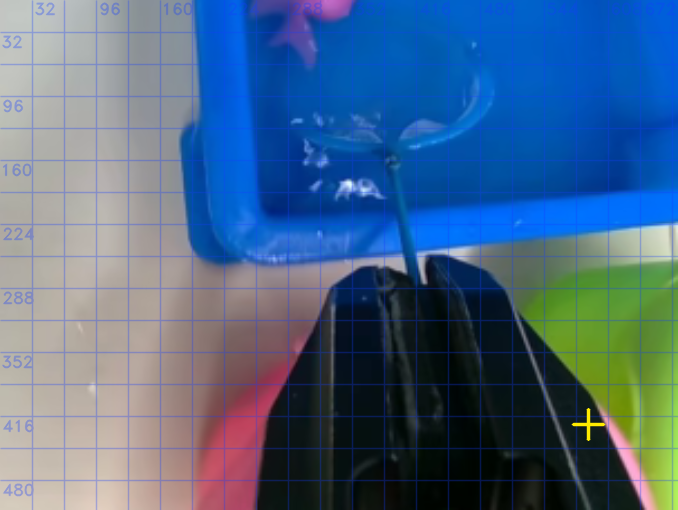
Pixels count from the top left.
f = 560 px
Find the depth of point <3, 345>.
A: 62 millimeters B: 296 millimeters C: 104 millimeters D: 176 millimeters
D
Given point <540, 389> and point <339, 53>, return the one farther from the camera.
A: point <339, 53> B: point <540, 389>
A
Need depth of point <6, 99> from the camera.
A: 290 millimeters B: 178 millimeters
B
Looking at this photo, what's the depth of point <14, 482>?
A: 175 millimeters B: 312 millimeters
A
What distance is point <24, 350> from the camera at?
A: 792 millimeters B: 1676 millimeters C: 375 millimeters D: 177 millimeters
D
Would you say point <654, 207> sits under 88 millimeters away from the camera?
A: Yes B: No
B
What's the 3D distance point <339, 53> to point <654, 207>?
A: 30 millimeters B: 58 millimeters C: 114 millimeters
C
